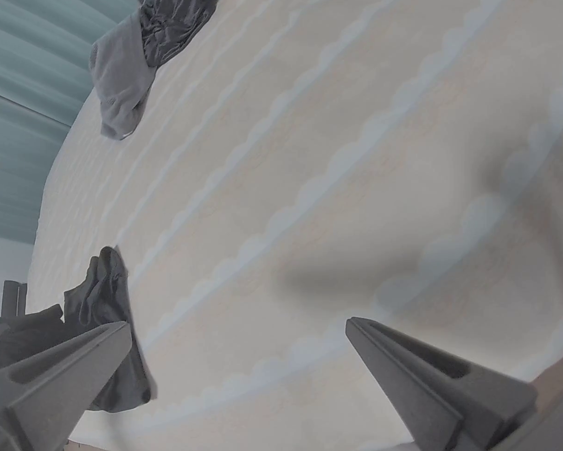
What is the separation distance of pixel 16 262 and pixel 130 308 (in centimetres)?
275.3

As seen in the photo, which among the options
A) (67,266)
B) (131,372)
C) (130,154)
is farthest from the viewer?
(67,266)

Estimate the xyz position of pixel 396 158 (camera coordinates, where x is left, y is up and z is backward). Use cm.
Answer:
(-6.7, 3.7, -13.1)

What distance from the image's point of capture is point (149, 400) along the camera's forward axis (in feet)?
0.611

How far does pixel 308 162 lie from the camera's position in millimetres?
160

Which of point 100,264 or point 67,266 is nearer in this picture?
point 100,264

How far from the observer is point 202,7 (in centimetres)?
29.4

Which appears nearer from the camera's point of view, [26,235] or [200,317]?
[200,317]

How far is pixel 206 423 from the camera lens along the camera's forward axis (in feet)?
0.499

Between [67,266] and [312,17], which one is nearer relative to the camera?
[312,17]

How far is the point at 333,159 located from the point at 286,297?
0.090 m

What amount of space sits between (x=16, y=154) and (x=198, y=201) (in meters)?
2.043

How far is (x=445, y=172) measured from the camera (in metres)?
0.117

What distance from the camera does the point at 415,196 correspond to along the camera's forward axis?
12.3 centimetres

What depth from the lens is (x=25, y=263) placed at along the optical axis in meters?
1.570

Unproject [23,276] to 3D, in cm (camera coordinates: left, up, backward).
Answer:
(250.2, -58.2, -151.0)

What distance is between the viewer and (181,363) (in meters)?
0.178

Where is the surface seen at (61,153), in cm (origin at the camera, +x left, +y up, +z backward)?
(116.0, 37.8, -90.8)

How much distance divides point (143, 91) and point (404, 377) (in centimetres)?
48.2

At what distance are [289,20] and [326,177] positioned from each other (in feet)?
0.608

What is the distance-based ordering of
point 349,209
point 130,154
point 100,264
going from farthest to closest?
point 130,154, point 100,264, point 349,209

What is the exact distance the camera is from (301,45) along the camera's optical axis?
18.4cm

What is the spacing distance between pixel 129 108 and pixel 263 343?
0.395m
